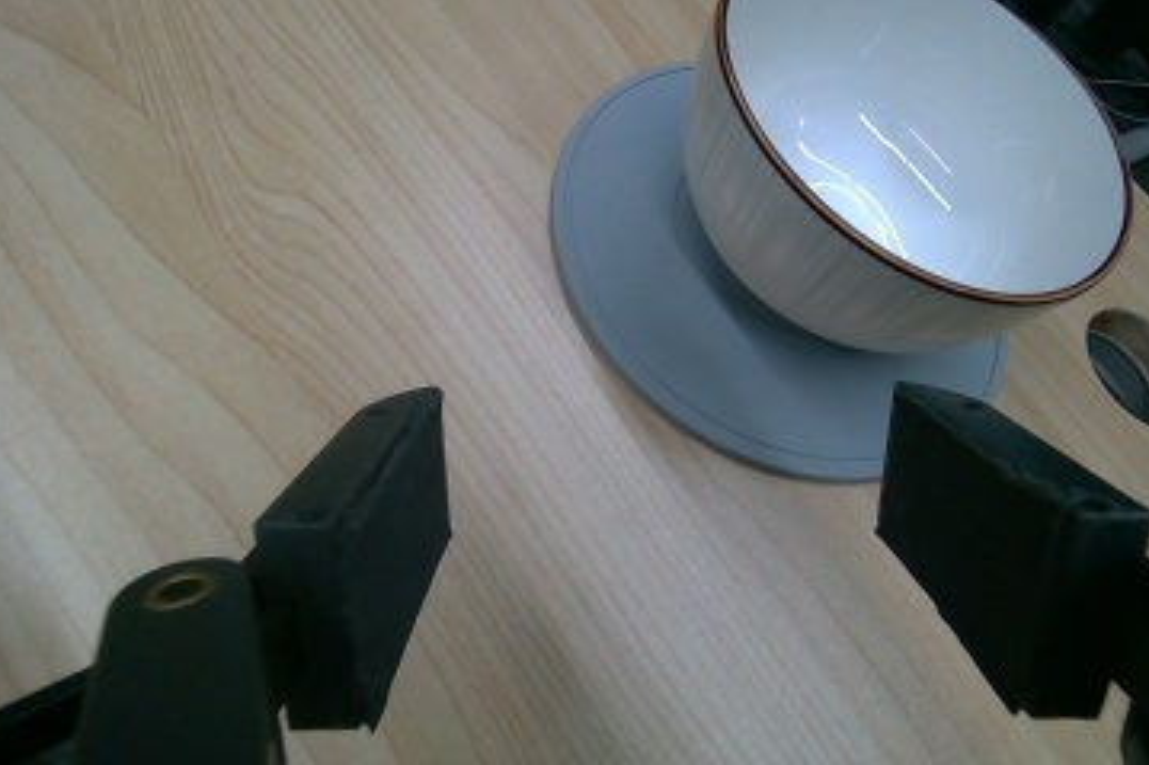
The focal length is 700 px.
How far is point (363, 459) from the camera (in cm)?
7.7
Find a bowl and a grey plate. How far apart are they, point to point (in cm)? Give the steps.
Bowl: at (872, 251), depth ≈ 14.2 cm
Grey plate: at (772, 392), depth ≈ 20.0 cm
Offset across the image ≈ 3.1 cm
Depth offset = 20.0 - 14.2 = 5.8 cm
Distance = √(offset across the image² + depth offset²) = √(3.1² + 5.8²) = 6.6 cm
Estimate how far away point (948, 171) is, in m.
0.213
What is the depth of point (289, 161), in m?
0.194
